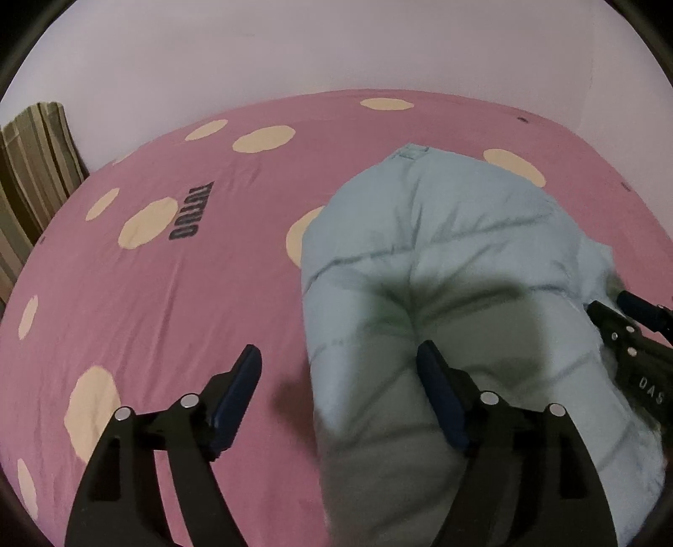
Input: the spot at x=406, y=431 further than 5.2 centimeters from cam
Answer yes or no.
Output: Yes
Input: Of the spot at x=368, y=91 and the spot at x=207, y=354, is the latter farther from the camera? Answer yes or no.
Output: No
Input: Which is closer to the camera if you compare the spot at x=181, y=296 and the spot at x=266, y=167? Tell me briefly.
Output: That would be the spot at x=181, y=296.
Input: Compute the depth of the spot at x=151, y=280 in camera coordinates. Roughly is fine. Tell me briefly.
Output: Around 22 centimeters.
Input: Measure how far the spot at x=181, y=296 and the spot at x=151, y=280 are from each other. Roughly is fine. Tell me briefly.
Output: ~5 centimeters
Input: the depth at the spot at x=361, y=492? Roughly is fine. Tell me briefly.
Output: That's 7 centimeters.
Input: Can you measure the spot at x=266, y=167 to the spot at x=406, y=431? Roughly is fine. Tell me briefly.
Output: The distance is about 33 centimeters.
